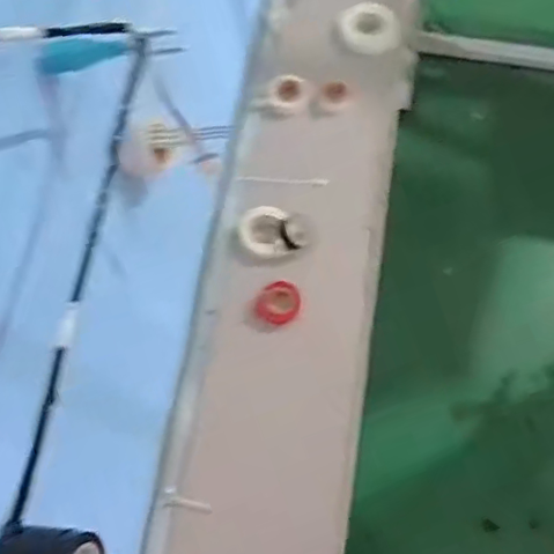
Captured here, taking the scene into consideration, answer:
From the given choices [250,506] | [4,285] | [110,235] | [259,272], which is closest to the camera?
[4,285]

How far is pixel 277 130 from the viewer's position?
0.957m

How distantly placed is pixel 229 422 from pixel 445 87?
50.56 inches

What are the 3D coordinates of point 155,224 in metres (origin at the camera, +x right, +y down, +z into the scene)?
(-0.140, -0.059, 0.765)

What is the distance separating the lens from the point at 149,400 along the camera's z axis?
776 mm

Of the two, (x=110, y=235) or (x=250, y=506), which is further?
(x=250, y=506)

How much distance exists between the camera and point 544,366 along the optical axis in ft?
4.674

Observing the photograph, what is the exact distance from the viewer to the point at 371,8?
1.010 m

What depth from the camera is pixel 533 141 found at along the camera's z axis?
1.699 meters

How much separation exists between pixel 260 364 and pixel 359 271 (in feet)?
0.568

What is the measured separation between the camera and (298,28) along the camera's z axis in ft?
3.642

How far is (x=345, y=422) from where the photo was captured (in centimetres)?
80.2

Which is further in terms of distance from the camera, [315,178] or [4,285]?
[315,178]

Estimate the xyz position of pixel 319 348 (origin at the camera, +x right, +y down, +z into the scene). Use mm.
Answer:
(53, 91, 822)

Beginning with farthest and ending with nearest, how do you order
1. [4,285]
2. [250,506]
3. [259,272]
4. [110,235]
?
[259,272]
[250,506]
[110,235]
[4,285]

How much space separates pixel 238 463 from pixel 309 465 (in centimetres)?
8.5

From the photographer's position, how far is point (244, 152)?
3.108 feet

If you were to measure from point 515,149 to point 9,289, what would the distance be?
1472mm

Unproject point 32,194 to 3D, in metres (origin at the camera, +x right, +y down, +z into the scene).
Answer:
(-0.224, -0.074, 0.609)

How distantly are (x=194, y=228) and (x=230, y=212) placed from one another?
7.7 centimetres

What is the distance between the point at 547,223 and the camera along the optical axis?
5.654ft

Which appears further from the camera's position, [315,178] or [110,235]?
[315,178]

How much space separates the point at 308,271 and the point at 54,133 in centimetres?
35.7
